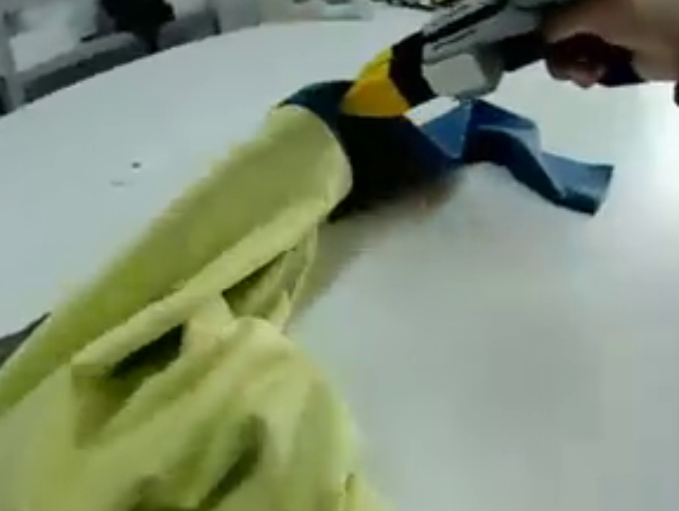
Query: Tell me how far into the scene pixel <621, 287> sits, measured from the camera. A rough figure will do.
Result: 26 cm.
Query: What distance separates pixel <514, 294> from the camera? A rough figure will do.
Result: 26 cm.
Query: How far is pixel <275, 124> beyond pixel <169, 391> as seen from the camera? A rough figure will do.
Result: 10 cm.
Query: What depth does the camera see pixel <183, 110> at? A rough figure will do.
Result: 59 cm.
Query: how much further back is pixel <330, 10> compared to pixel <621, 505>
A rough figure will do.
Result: 96 cm.
